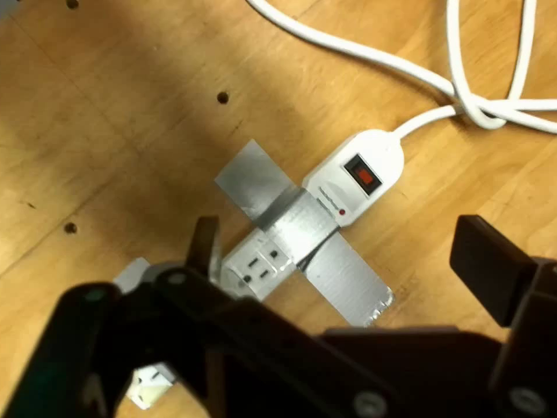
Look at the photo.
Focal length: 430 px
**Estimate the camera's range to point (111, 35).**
339 millimetres.

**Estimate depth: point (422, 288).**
369 millimetres.

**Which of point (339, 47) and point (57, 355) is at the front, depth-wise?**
Point (57, 355).

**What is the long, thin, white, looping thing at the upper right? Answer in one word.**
Cable

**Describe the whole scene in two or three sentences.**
A white power strip lies on a wooden surface, held down with strips of silver tape. Its white cord loops across the top right, and a few small dark holes dot the wood. Dark gripper parts fill much of the bottom of the view and hide part of the strip.

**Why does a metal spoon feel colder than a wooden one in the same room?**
Metal conducts heat away from your hand faster than wood does, so it feels colder even at the same temperature.

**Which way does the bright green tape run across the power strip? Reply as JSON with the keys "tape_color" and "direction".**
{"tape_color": "silver, not green", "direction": "diagonally, from upper left to lower right"}

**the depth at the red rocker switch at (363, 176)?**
325 millimetres.

